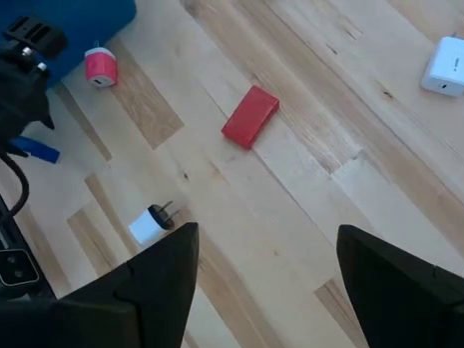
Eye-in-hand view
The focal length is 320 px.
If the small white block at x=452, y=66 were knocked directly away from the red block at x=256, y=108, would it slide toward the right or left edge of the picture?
Right
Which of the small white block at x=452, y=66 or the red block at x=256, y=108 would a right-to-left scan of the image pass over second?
The red block
